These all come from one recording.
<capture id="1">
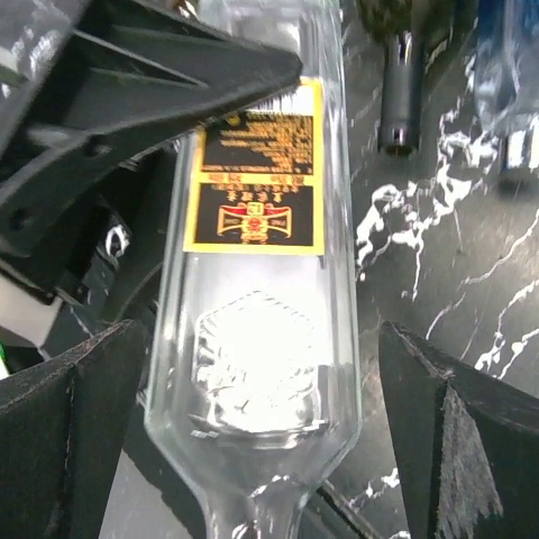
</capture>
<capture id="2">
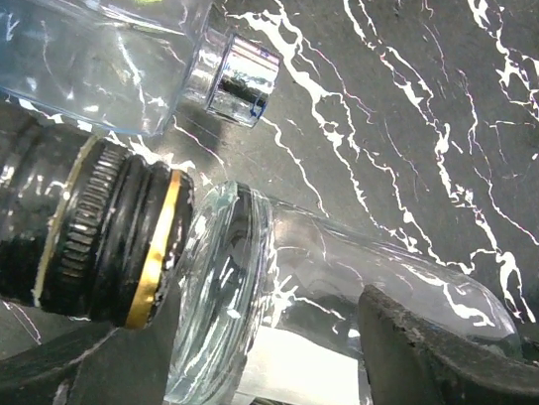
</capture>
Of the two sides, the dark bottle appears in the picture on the left.
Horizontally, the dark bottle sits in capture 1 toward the right.
